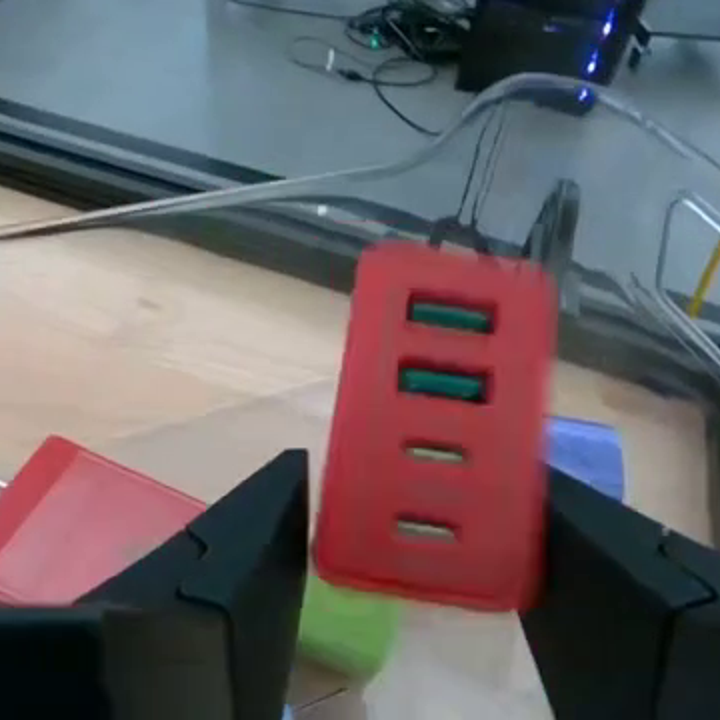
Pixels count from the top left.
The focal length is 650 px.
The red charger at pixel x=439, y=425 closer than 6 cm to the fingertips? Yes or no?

Yes.

